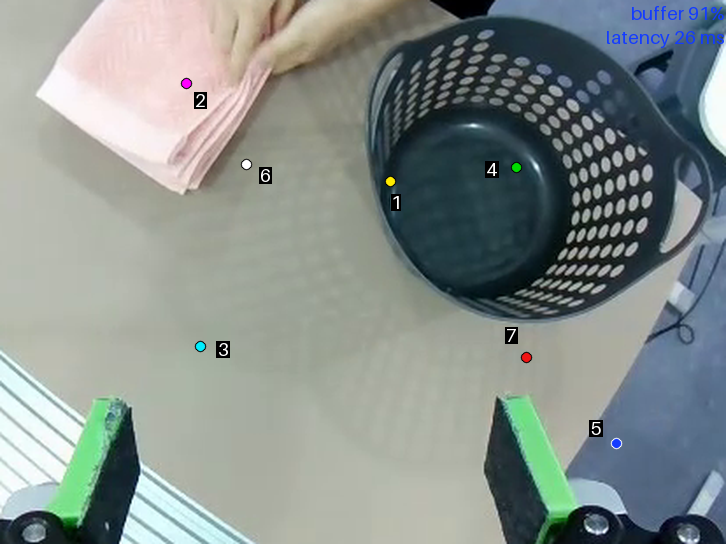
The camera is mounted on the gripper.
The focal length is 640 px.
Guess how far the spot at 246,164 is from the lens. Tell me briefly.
The depth of the spot at 246,164 is 65.5 centimetres.
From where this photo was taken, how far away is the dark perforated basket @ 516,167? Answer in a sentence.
From where the picture was taken, the dark perforated basket @ 516,167 is about 67.5 centimetres away.
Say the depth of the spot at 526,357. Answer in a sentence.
From the lens, the spot at 526,357 is about 66.7 centimetres away.
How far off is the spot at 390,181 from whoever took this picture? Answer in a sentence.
Along the camera's viewing axis, the spot at 390,181 is 66.2 centimetres out.
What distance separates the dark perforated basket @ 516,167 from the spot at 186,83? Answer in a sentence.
Between the dark perforated basket @ 516,167 and the spot at 186,83, the distance is 36.0 centimetres.
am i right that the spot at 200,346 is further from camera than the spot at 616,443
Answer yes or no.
No.
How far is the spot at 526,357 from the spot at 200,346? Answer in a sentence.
A straight line from the spot at 526,357 to the spot at 200,346 would be 34.6 centimetres long.
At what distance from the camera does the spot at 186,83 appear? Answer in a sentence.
From the viewpoint of this photo, the spot at 186,83 is 60.0 centimetres away.
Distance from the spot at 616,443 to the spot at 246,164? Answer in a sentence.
The spot at 616,443 lies at a distance from the spot at 246,164 of about 136.0 centimetres.
